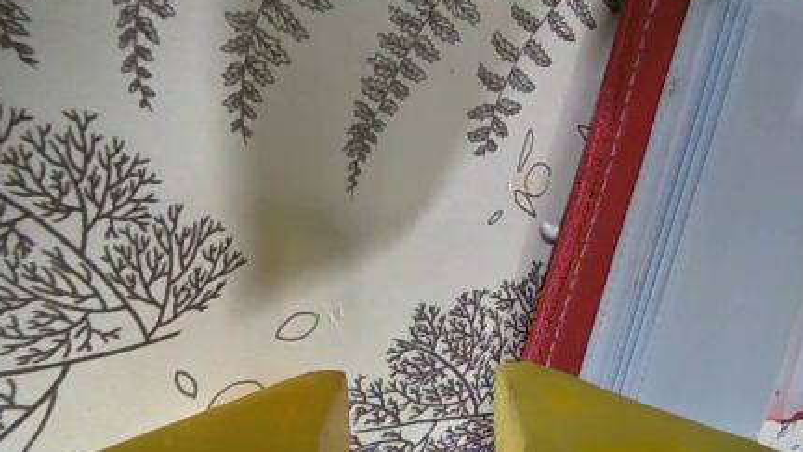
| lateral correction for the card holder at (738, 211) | right 6 centimeters |
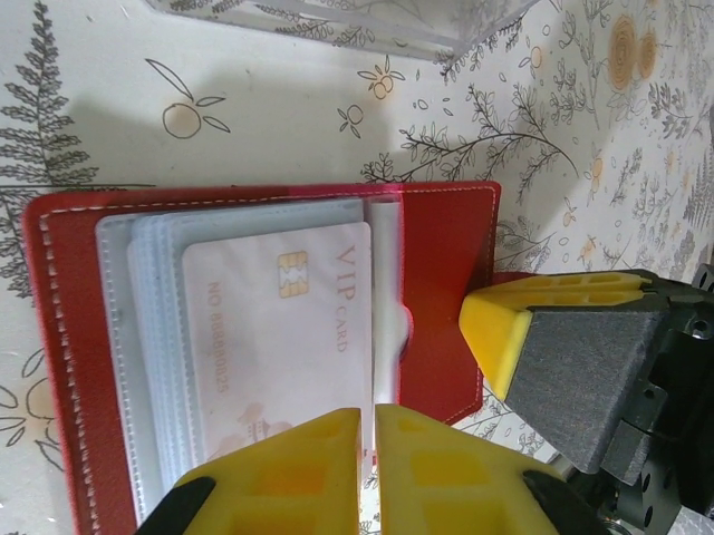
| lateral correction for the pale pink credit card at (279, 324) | left 2 centimeters |
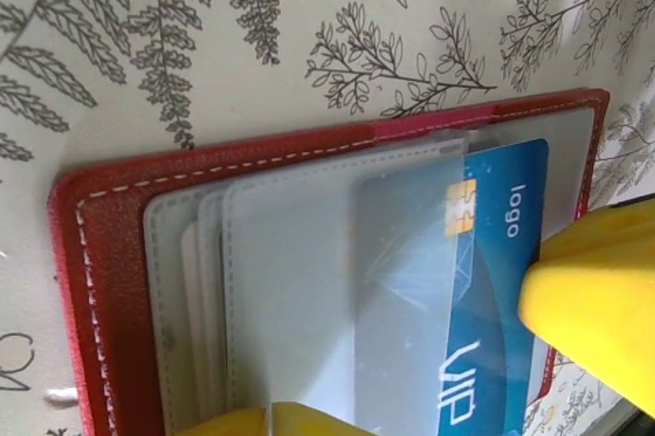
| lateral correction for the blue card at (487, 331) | right 5 centimeters |
